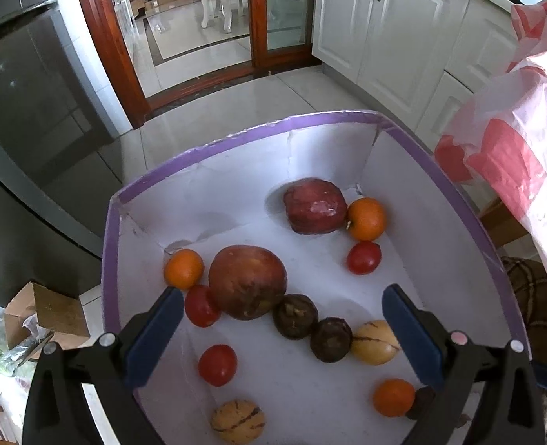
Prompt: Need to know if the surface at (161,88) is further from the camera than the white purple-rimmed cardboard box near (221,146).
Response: Yes

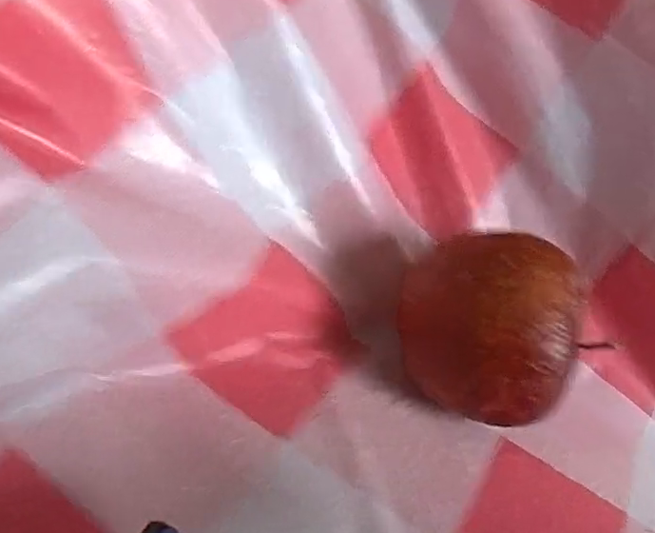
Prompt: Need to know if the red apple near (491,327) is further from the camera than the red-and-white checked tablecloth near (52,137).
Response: Yes

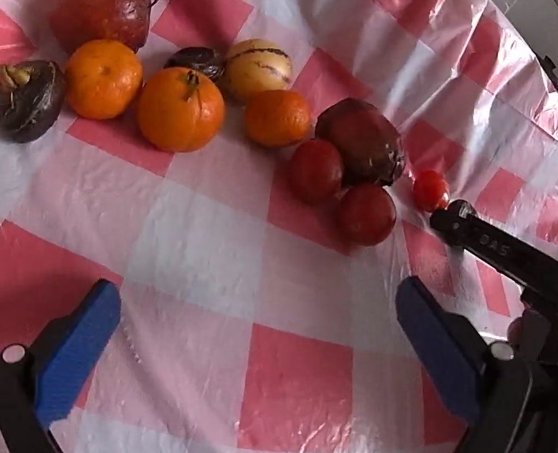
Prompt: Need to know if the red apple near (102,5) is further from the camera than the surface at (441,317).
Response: Yes

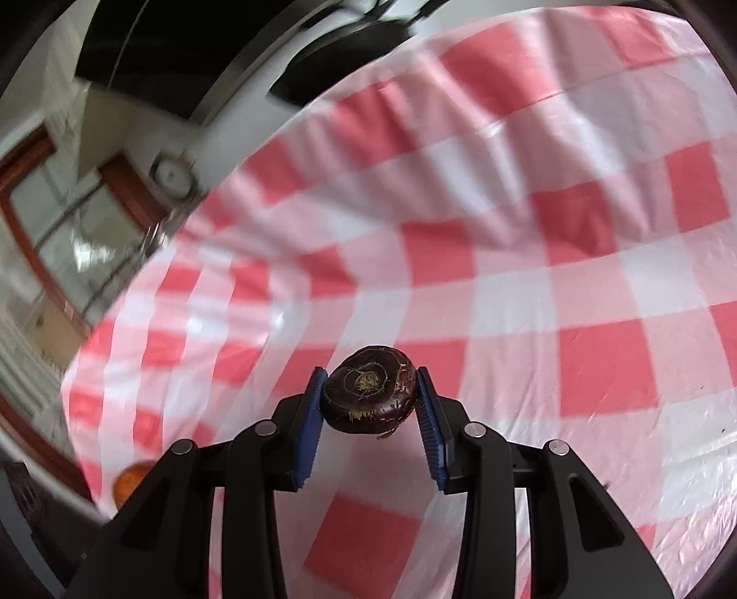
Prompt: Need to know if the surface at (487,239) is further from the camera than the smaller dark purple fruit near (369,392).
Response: Yes

